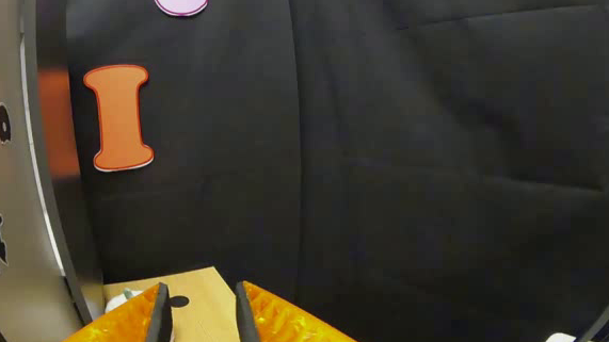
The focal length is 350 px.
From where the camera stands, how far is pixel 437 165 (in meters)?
0.729

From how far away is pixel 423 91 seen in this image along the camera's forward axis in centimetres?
71.3

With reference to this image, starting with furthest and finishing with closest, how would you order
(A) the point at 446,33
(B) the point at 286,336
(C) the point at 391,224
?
(C) the point at 391,224 > (A) the point at 446,33 > (B) the point at 286,336

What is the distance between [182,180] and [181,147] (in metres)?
0.099

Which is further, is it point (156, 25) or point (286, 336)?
point (156, 25)

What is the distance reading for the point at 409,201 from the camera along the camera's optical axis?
79.8cm

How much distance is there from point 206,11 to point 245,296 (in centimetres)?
85.7

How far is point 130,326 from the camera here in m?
0.100

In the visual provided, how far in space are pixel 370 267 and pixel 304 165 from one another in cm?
39.1

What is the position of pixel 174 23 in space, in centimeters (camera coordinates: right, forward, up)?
(-30.7, 73.6, 41.7)

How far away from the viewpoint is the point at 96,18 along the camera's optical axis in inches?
24.70

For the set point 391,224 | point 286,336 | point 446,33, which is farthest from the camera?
point 391,224

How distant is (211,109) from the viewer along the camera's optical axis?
83.9 cm

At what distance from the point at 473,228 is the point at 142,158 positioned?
80.1 cm

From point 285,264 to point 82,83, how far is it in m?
0.844

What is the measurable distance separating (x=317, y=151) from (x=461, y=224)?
465 millimetres

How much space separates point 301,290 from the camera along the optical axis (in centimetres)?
113.0

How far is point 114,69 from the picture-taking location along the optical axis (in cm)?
68.4

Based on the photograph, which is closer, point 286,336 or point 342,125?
point 286,336

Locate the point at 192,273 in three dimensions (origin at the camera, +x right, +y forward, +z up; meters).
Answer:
(-0.287, 0.874, -0.327)

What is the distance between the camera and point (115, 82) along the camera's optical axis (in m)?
0.693

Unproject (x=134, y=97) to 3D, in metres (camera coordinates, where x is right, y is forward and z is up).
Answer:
(-0.400, 0.729, 0.199)

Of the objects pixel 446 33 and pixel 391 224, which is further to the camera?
pixel 391 224
